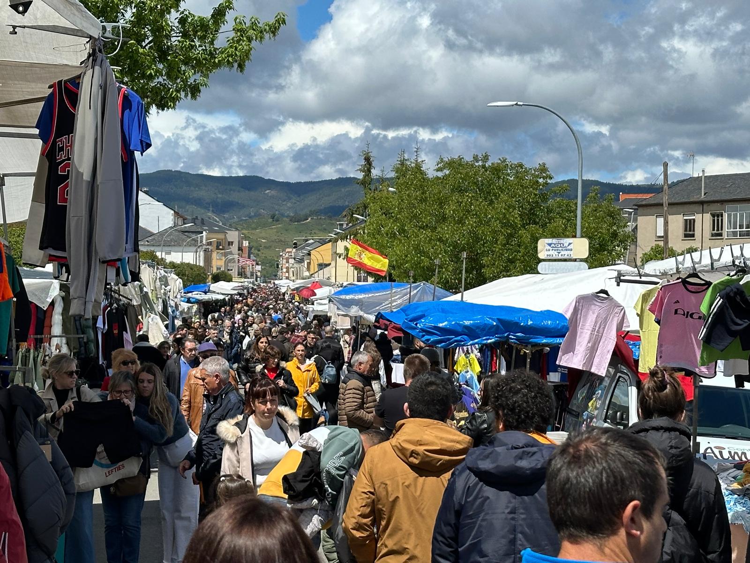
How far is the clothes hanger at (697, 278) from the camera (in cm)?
773.0
